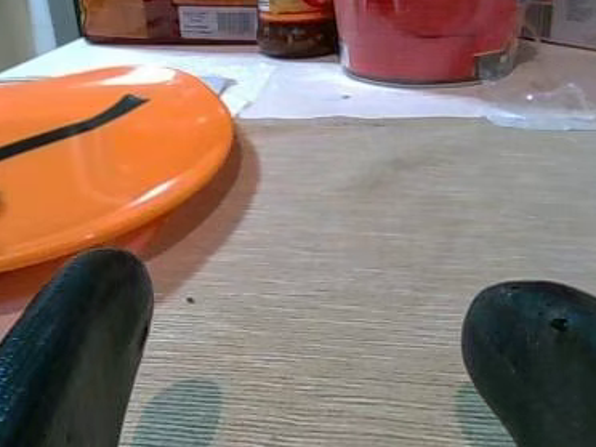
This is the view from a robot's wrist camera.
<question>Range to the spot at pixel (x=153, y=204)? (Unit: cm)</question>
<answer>about 20.5 cm</answer>
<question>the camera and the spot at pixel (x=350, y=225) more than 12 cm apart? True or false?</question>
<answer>true</answer>
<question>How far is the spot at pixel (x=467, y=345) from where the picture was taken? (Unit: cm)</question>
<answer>about 11.1 cm</answer>
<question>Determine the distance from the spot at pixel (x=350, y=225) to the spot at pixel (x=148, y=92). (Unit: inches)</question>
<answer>about 5.9 in</answer>
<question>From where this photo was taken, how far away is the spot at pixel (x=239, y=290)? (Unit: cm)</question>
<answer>about 17.3 cm</answer>
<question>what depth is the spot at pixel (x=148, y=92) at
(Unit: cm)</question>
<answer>about 31.1 cm</answer>
